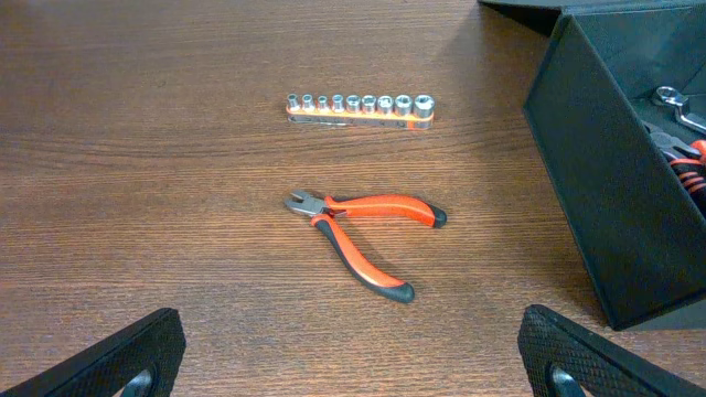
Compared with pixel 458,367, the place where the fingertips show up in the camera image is higher.
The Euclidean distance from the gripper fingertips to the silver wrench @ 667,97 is 12.7 inches.
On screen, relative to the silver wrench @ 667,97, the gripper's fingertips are lower.
